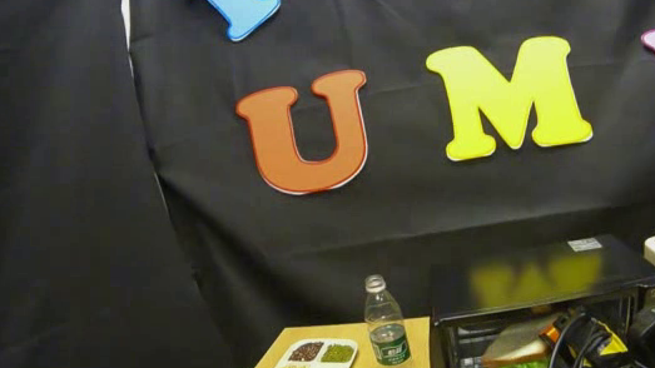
Q1. quick check: the point at (190,98) or the point at (648,137) closer to cam?
A1. the point at (648,137)

Q2. I'm trying to figure out if the point at (519,281) or the point at (422,88) is closer to the camera. Which?
A2. the point at (519,281)

Q3. Checking: how far is the point at (296,119) from my camera right now, in centimeters?
A3. about 88.9 centimetres

Q4. Give the depth of the point at (469,200) relative to the camera. Give it in centimeters.
A4. about 79.4 centimetres

Q5. What is the depth value of the point at (405,268), in centimeters?
A5. about 83.1 centimetres

